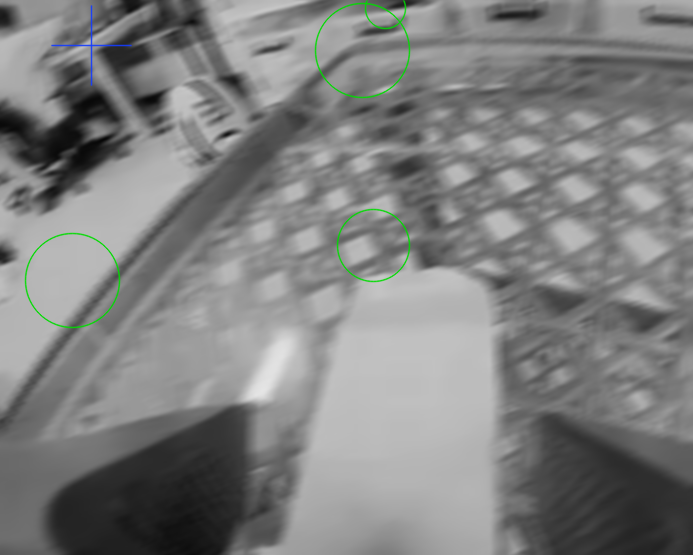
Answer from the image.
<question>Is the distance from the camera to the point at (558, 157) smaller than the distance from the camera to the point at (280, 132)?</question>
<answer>yes</answer>
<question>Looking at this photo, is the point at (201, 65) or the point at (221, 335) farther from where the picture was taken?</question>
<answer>point at (201, 65)</answer>
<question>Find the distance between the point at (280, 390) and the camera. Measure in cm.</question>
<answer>19.6</answer>
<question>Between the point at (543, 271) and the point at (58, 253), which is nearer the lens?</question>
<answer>point at (543, 271)</answer>
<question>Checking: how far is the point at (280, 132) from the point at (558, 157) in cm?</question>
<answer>26.4</answer>
